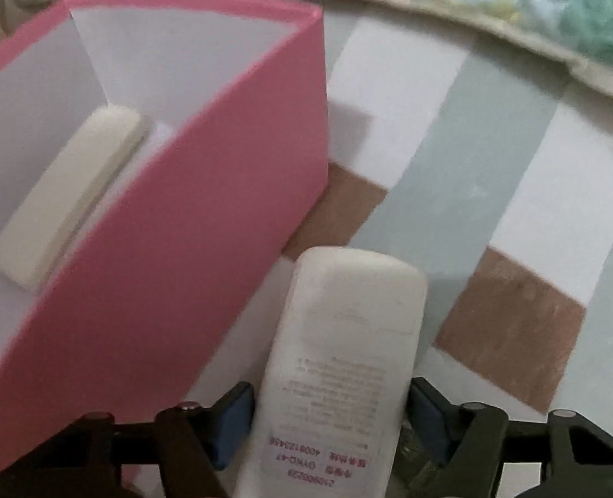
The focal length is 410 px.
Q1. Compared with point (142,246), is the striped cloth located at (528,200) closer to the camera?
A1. nope

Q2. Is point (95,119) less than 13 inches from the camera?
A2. yep

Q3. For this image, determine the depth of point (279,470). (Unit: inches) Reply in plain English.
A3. Depth: 4 inches.

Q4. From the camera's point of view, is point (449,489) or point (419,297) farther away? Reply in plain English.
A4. It would be point (419,297).

